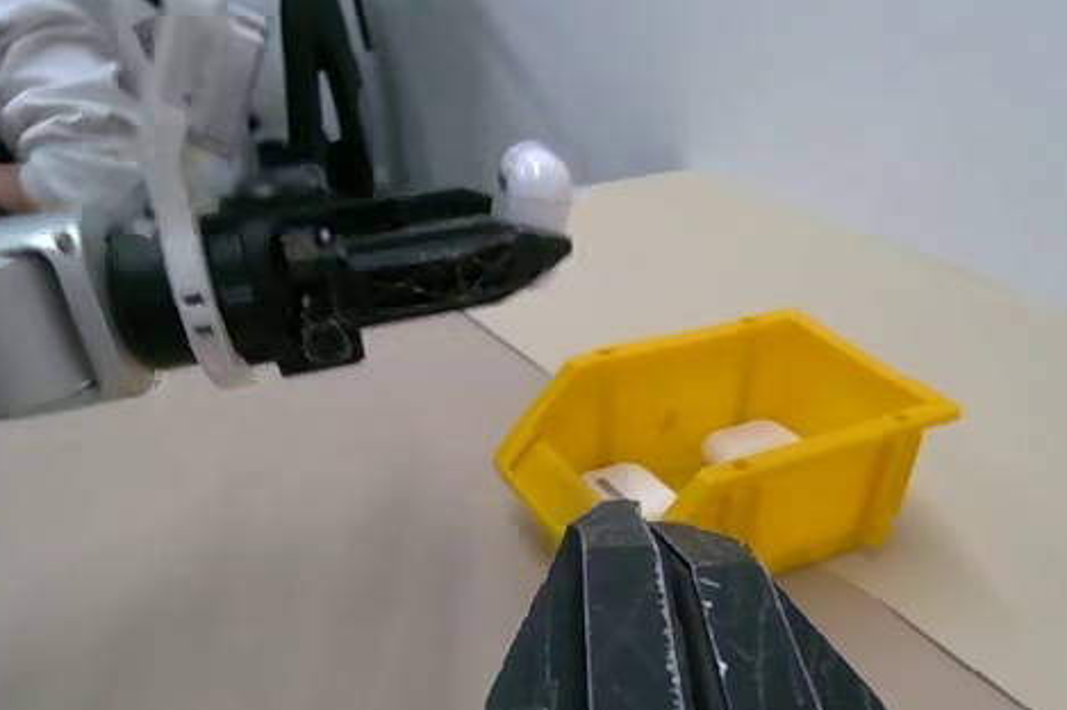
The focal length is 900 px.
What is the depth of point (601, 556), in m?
0.077
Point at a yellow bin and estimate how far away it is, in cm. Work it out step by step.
Location: (644, 403)
Edge pixels: (533, 407), (914, 458)
Apparent size = √((914 - 533)² + (458 - 407)²) = 384 px
Real size ≈ 16.8 cm
Distance = focal length × real size / apparent size = 900 × 16.8 / 384 = 39.4 cm
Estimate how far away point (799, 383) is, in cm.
46.1
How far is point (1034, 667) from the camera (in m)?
0.379
